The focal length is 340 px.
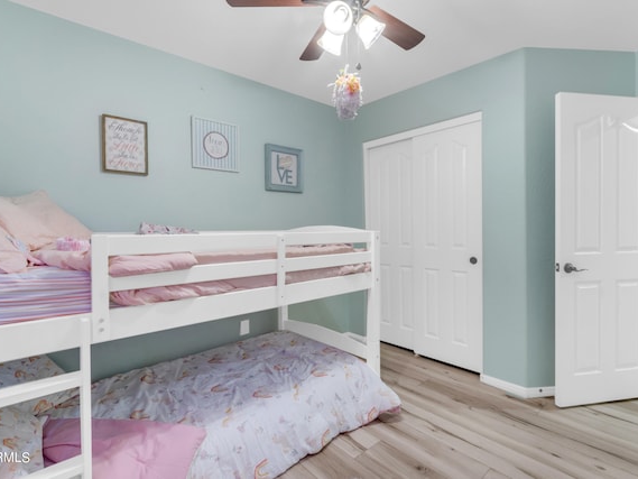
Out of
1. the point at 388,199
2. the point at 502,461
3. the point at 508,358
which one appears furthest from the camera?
the point at 388,199

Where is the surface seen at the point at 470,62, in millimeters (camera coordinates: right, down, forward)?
(1122, -1318, 2537)

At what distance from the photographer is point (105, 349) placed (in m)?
2.02

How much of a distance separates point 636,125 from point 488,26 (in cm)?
118

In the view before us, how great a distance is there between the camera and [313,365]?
6.71ft

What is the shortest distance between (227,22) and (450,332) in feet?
9.10

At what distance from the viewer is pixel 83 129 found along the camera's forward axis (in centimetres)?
197

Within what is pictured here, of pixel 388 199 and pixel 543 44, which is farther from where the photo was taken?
pixel 388 199

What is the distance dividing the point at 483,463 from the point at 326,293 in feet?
3.68

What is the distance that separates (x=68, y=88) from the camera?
75.5 inches

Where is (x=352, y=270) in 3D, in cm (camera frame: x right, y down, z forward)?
(20, 19, 201)

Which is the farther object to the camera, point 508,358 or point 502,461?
point 508,358

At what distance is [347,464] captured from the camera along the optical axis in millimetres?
1649

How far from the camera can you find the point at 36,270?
3.50ft

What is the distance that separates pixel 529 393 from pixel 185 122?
9.97 ft

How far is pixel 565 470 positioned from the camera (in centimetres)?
163

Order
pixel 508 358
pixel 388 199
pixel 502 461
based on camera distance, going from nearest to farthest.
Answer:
pixel 502 461, pixel 508 358, pixel 388 199

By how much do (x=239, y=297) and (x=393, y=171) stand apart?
2.24 m

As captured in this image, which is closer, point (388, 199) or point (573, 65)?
point (573, 65)

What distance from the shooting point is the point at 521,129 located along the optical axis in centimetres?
233

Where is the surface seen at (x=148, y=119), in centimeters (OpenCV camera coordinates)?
(-115, -81, 222)

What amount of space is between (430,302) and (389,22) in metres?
2.19

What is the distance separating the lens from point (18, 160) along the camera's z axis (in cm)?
178
